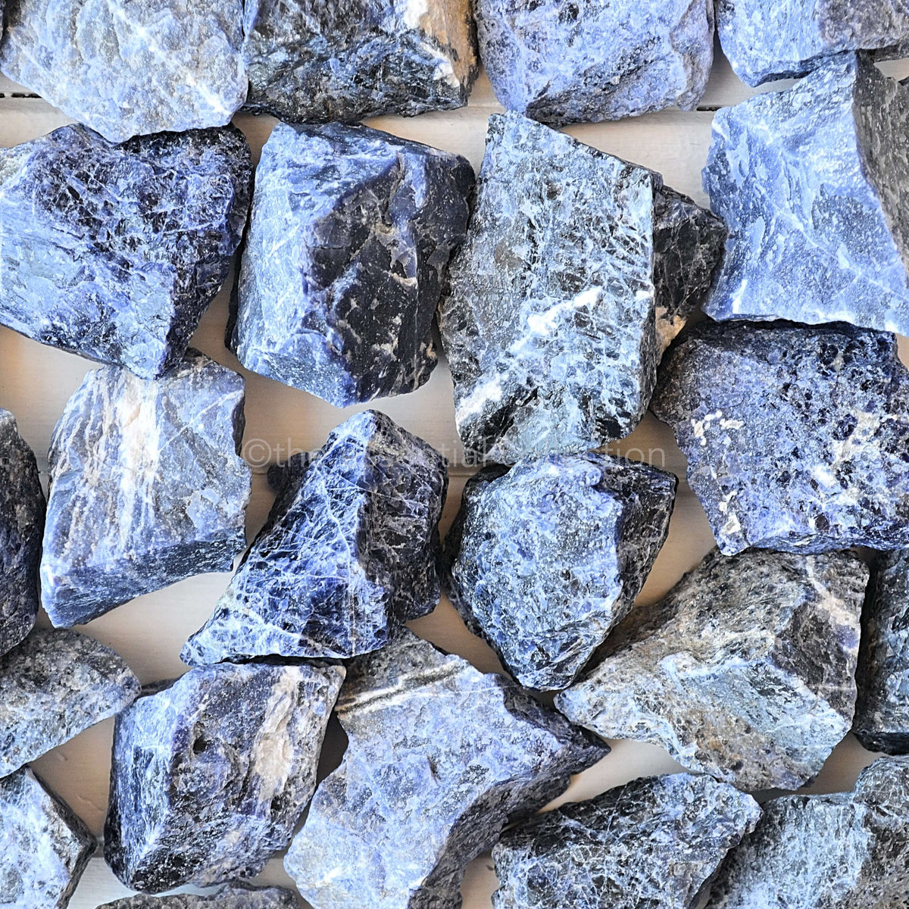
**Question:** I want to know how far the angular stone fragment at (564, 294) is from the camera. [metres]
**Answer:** 0.238 m

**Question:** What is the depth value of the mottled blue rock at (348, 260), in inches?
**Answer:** 9.1 in

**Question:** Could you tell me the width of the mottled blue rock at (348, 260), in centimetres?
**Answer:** 4.7 cm

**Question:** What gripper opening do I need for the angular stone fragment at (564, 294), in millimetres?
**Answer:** 43 mm

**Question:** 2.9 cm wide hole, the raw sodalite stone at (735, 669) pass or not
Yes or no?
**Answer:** no

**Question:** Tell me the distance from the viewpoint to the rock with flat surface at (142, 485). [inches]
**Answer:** 9.4 in

